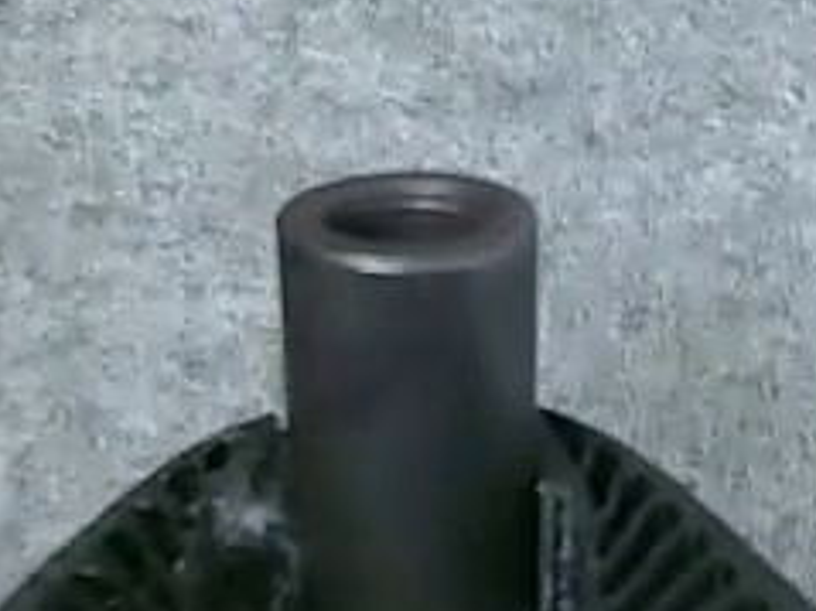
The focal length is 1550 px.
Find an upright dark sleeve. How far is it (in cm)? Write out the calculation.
Position in the image: (414, 428)
Edge pixels: (284, 435), (537, 431)
Apparent size = √((537 - 284)² + (435 - 431)²) = 253 px
Real size ≈ 1.9 cm
Depth = focal length × real size / apparent size = 1550 × 1.9 / 253 = 11.6 cm
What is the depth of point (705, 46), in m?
0.224
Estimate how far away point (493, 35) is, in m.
0.217
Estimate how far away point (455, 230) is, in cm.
11.6
